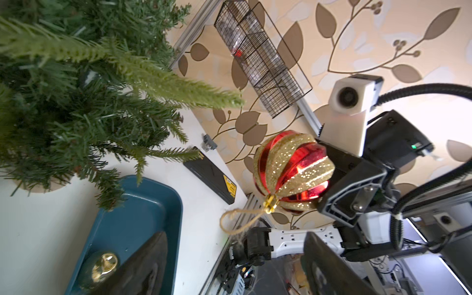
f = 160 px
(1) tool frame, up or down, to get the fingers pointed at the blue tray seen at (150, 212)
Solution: Down.
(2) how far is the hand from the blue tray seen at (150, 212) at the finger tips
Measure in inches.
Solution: Approximately 15.4 in.
